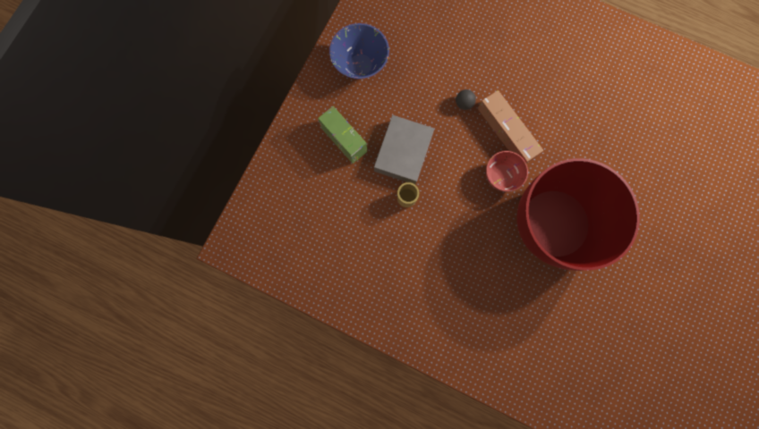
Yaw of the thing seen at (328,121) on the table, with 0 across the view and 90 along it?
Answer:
49 deg.
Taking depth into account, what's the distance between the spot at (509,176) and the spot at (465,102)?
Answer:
18.1 centimetres.
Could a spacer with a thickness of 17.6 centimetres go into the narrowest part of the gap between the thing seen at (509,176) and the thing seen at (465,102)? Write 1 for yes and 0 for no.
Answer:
0
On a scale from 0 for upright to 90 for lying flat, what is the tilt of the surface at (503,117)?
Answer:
90 deg.
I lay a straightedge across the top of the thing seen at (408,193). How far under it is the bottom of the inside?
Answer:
4.2 centimetres.
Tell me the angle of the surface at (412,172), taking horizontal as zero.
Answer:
0 deg.
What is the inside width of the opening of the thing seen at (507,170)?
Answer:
8.1 centimetres.
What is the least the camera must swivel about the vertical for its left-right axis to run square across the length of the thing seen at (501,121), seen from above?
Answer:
35 deg.
